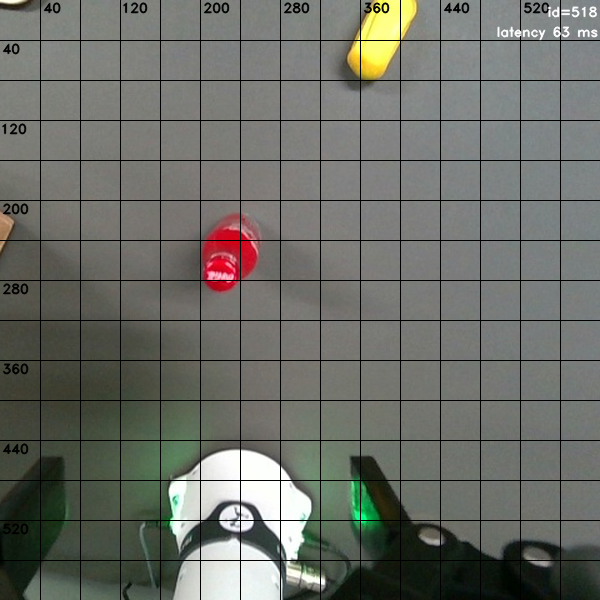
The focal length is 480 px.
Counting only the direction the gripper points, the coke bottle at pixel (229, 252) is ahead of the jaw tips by 26.3 cm.
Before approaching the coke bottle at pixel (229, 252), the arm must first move 0.6 cm right and 6.0 cm up.
